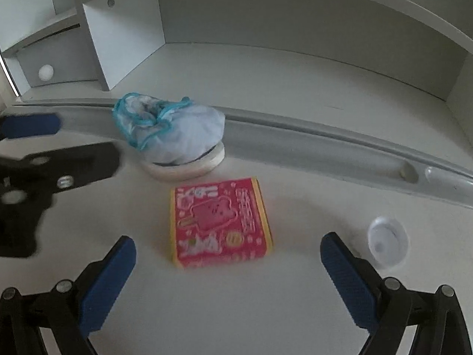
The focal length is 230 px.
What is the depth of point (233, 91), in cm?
21.4
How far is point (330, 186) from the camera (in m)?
0.145
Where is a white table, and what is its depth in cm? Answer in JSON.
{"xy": [228, 321], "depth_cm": 10.0}
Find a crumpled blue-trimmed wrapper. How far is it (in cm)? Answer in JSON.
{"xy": [172, 131], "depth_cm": 12.7}
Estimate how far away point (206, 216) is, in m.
0.116
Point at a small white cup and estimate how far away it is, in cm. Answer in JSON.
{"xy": [388, 236], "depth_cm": 10.8}
